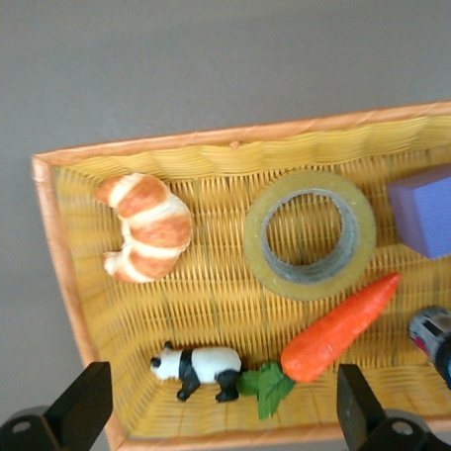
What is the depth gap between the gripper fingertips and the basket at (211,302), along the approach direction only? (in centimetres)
22.1 cm
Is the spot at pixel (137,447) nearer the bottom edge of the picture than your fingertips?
yes
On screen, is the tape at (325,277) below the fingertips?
no
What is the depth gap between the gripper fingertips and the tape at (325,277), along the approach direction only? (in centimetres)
17.4 cm
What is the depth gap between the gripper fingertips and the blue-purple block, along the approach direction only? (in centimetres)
14.5 cm
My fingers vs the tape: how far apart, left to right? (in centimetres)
right 7.8 cm
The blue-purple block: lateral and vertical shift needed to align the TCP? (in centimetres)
right 16.5 cm, up 7.9 cm
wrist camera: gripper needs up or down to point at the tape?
up
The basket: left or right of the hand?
left
